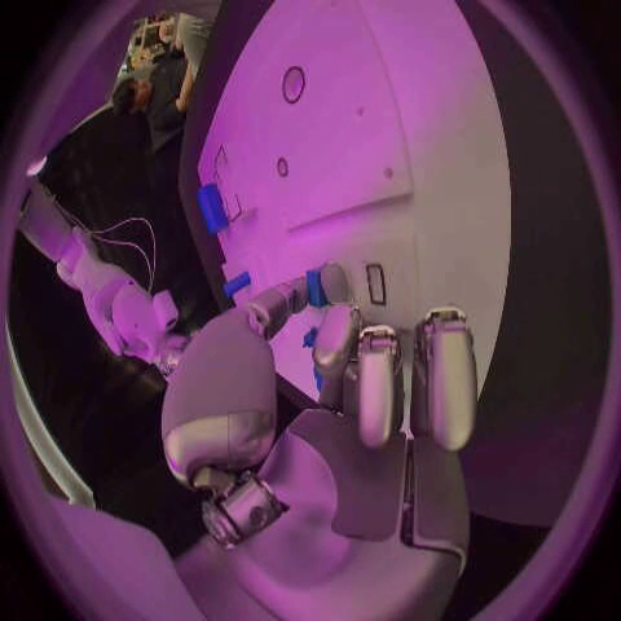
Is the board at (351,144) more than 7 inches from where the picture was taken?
no
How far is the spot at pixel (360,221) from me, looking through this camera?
Around 4.1 inches.
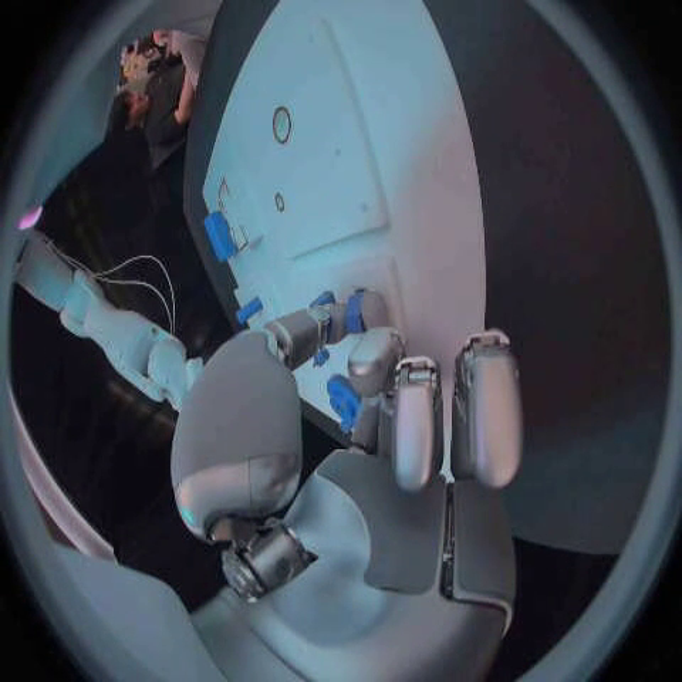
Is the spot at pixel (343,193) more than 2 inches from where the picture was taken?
yes
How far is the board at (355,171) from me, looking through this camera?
Around 3.6 inches.
